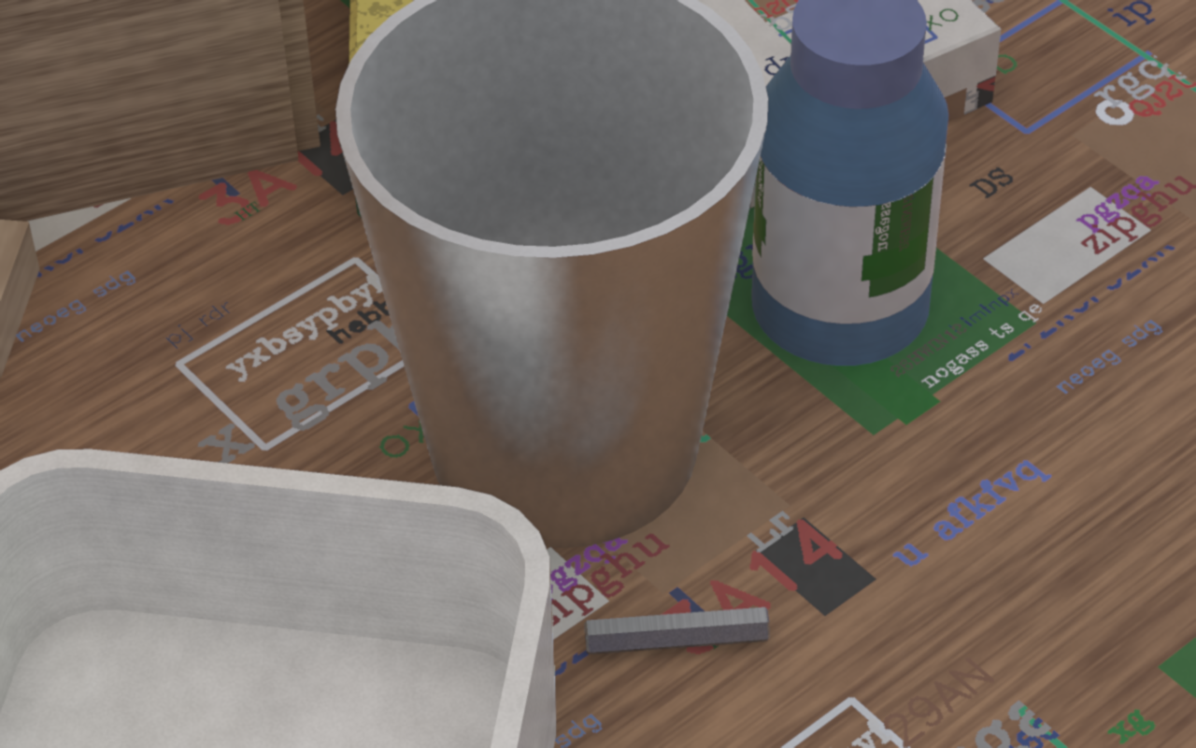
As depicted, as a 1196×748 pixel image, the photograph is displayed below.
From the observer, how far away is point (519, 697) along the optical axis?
574mm

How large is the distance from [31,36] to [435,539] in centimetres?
17.5

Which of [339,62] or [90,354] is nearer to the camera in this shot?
[90,354]

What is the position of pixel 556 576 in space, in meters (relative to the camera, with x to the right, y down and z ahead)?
(-0.009, 0.046, 0.661)

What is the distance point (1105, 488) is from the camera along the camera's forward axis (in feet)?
2.219

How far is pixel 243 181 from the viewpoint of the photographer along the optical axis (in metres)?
0.750

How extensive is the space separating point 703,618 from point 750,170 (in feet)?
0.349

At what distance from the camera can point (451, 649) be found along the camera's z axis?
25.35 inches

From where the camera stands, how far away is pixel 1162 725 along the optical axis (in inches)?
24.85

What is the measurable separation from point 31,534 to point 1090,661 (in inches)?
9.18

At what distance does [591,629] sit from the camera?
0.642m

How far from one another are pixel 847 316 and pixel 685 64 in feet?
0.281

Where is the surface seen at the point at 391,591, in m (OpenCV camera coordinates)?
(-0.045, 0.047, 0.633)

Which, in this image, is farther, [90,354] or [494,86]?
[90,354]

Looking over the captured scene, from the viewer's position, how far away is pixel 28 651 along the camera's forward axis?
25.41 inches

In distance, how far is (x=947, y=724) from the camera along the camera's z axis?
2.074 feet

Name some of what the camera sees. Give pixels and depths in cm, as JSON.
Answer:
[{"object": "bottle", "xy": [849, 184], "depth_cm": 65.9}]
